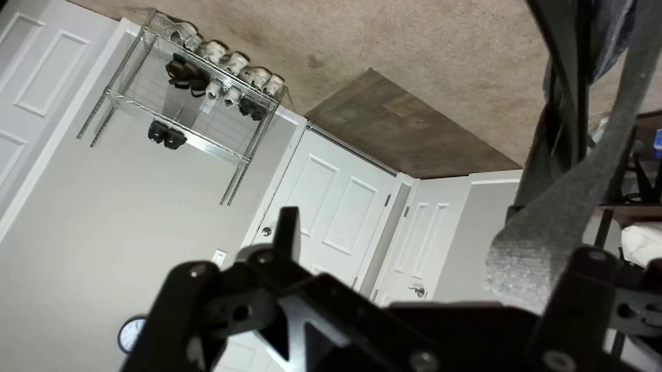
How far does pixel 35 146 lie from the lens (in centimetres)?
239.7

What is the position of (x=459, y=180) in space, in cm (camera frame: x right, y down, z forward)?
(87.5, -4.8, 263.5)

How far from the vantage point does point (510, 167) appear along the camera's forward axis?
7.193 ft

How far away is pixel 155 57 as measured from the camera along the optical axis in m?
2.462

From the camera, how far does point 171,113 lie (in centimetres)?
247.3

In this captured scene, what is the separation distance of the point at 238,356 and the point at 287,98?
1858 mm

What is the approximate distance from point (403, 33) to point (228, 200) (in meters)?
1.642

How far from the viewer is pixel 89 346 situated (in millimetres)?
2331

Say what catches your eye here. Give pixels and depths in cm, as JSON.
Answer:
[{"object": "strap", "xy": [547, 222], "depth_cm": 13.6}]

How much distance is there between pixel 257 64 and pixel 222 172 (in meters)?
0.783

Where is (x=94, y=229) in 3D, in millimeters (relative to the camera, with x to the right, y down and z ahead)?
(-1489, 264, 2370)

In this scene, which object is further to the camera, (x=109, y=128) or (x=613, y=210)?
(x=109, y=128)

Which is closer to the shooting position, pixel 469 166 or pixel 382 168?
pixel 469 166

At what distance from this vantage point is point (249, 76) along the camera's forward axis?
2.266 meters

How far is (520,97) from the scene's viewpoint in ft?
5.071

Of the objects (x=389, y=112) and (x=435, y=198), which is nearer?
(x=389, y=112)

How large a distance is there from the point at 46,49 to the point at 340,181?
217.9 cm

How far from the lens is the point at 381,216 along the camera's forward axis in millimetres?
2996
